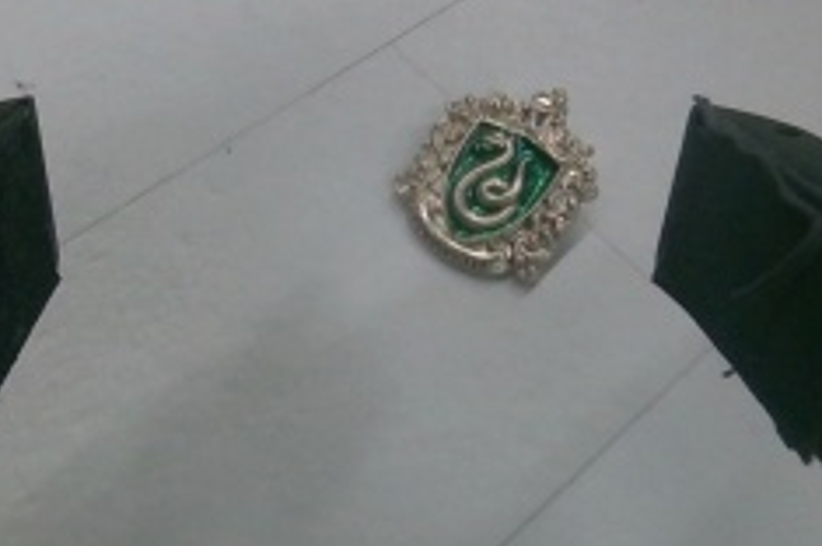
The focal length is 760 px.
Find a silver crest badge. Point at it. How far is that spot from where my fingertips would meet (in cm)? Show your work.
Where the fingertips would meet: pixel (341, 181), depth: about 10.8 cm
Silver crest badge: pixel (494, 187), depth: about 14.6 cm
Forward = object depth - fingertip depth = 14.6 - 10.8 = 3.8 cm
Right of the fingertips: about 3.1 cm
Down from the fingertips: about -0.1 cm
Distance = sqrt(forward^2 + right^2 + down^2) = sqrt(3.8^2 + 3.1^2 + (-0.1)^2) = 4.9 cm
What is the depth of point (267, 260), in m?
0.15
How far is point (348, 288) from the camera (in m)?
0.15
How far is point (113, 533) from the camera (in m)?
0.12
